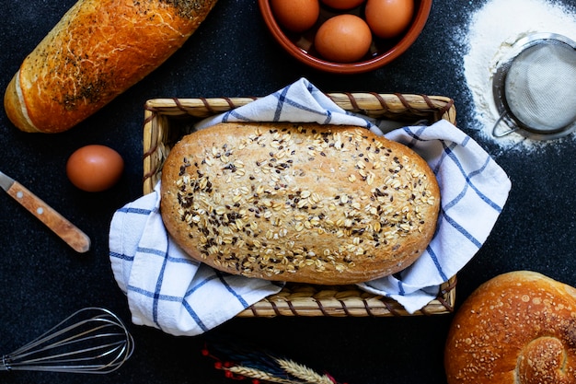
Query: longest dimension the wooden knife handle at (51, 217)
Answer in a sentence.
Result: My estimate is 10.4cm.
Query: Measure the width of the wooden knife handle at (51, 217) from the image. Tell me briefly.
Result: The wooden knife handle at (51, 217): about 1.7cm.
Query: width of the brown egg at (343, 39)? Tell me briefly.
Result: The brown egg at (343, 39): about 4.6cm.
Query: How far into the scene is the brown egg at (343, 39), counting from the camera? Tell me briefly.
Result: Depth: 91.1cm.
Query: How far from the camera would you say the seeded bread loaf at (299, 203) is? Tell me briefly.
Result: Looks like 87.0cm.
